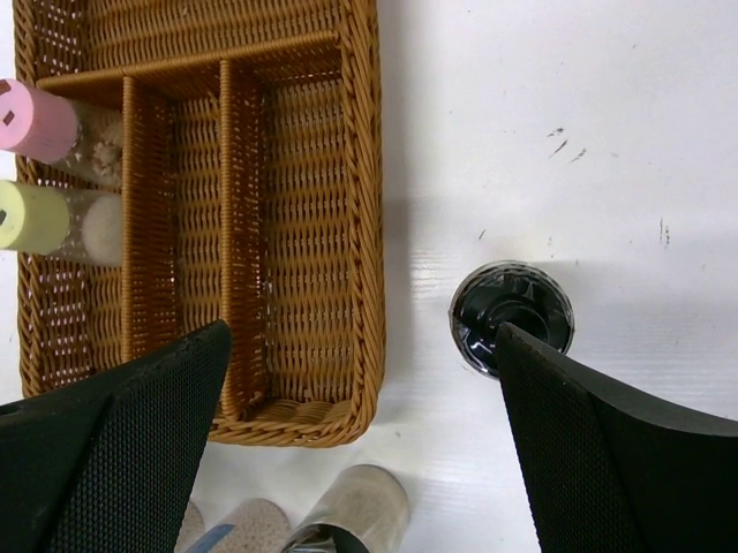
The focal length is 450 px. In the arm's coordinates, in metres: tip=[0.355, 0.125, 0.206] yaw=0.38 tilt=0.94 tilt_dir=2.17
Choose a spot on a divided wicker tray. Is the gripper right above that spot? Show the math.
Divided wicker tray: at (247, 98)
Going straight down, the gripper lands at: (445, 308)
Offset right in the picture ≈ -0.144 m
Offset up in the picture ≈ 0.158 m
Picture right, in the arm's axes = (cos(yaw), sin(yaw)) = (cos(0.38), sin(0.38)) = (0.929, 0.371)
Picture up, in the arm's axes = (-sin(yaw), cos(yaw)) = (-0.371, 0.929)
Move = offset right * picture right + offset up * picture up = -0.144 * (0.929, 0.371) + 0.158 * (-0.371, 0.929) = (-0.192, 0.093) m
New position = tip + move = (0.355, 0.125) + (-0.192, 0.093) = (0.163, 0.218) m
Length of the move = sqrt((-0.192)^2 + 0.093^2) = 0.213 m
Lined up (within 0.02 m)? 0.213 >= 0.02, so no
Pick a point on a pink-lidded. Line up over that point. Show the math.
Pink-lidded: at (39, 123)
Going straight down, the gripper lands at: (445, 308)
Offset right in the picture ≈ -0.247 m
Offset up in the picture ≈ 0.120 m
Picture right, in the arm's axes = (cos(yaw), sin(yaw)) = (cos(0.38), sin(0.38)) = (0.929, 0.371)
Picture up, in the arm's axes = (-sin(yaw), cos(yaw)) = (-0.371, 0.929)
Move = offset right * picture right + offset up * picture up = -0.247 * (0.929, 0.371) + 0.120 * (-0.371, 0.929) = (-0.274, 0.020) m
New position = tip + move = (0.355, 0.125) + (-0.274, 0.020) = (0.081, 0.145) m
Length of the move = sqrt((-0.274)^2 + 0.020^2) = 0.275 m
Already lined up (within 0.02 m)? 0.275 >= 0.02, so no
